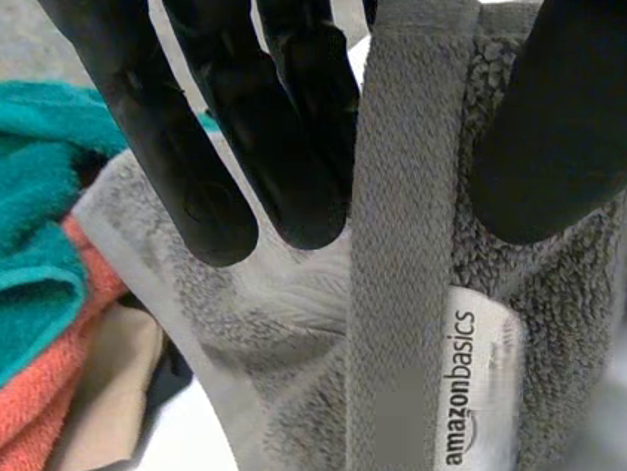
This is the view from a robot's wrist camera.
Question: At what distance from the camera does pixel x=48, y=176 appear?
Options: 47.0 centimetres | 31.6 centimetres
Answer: 31.6 centimetres

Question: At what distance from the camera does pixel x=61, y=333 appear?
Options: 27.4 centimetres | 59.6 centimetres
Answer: 27.4 centimetres

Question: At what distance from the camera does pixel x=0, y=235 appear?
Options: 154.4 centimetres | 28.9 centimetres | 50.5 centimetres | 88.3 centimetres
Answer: 28.9 centimetres

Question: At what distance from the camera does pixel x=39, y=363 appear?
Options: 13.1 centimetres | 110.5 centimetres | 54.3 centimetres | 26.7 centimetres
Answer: 26.7 centimetres

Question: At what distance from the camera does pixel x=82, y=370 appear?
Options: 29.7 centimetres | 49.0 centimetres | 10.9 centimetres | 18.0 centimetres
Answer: 29.7 centimetres

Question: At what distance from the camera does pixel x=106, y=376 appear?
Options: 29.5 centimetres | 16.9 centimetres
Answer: 29.5 centimetres

